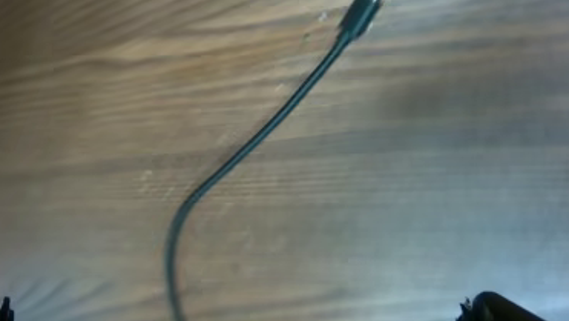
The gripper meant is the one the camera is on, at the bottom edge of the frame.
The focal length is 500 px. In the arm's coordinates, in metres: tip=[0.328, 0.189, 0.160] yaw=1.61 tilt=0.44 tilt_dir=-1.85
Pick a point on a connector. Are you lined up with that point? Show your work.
Connector: at (364, 6)
Spot straight below the gripper: (390, 110)
Gap right in the image ≈ -0.016 m
Gap up in the image ≈ 0.050 m
Image right, in the arm's axes = (cos(yaw), sin(yaw)) = (cos(1.61), sin(1.61)) = (-0.039, 0.999)
Image up, in the arm's axes = (-sin(yaw), cos(yaw)) = (-0.999, -0.039)
Move = gap right × image right + gap up × image up = -0.016 × (-0.039, 0.999) + 0.050 × (-0.999, -0.039) = (-0.049, -0.018) m
Target = tip + move = (0.328, 0.189) + (-0.049, -0.018) = (0.279, 0.171) m
Distance to move = √((-0.049)² + (-0.018)²) = 0.052 m
Lined up (within 0.02 m)? 0.052 ≥ 0.02, so no
